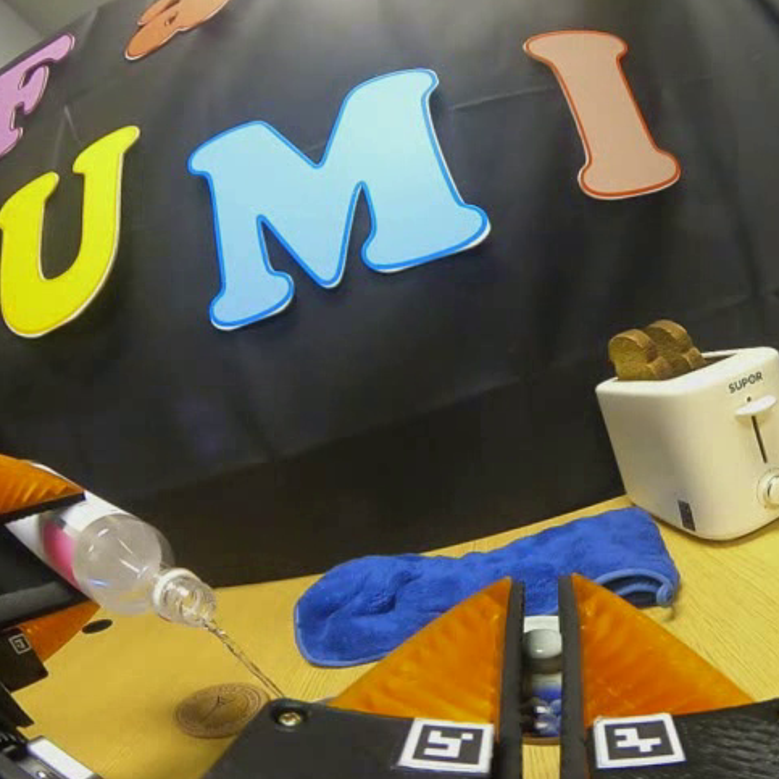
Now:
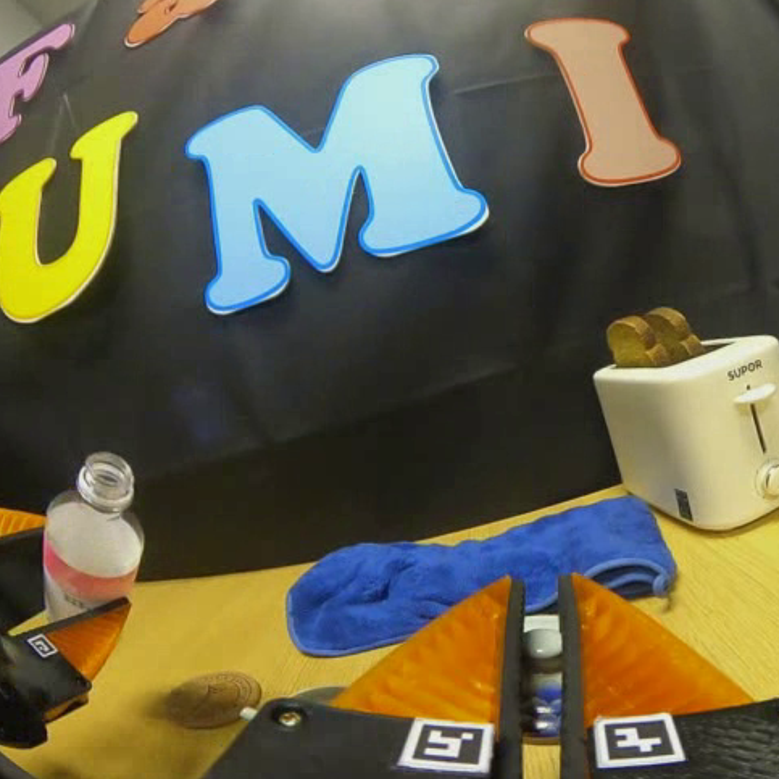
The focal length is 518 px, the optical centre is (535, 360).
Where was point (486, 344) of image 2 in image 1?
[489, 357]
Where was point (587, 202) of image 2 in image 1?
[588, 214]
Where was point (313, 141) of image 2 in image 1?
[315, 156]
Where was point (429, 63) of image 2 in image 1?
[429, 78]
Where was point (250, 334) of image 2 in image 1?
[255, 349]
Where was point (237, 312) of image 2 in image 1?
[242, 327]
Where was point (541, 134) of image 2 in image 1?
[540, 147]
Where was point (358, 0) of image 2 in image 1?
[357, 13]
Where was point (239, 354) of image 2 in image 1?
[244, 368]
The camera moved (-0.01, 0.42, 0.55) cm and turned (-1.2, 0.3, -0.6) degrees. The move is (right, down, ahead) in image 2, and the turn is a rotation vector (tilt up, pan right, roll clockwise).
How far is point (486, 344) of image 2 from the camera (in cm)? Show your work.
Match in image 1: (489, 357)
Lens distortion: small
With the camera's turn undone = (489, 357) rotated by (1.2, -0.3, 0.6) degrees = (486, 346)
Shift in y = 346 - 344 = 2 px, too small to triangulate
Depth ≈ 57.0 cm
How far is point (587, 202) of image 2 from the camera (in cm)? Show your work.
Match in image 1: (588, 214)
Lens distortion: too large to triangulate
Depth ≈ 60.6 cm
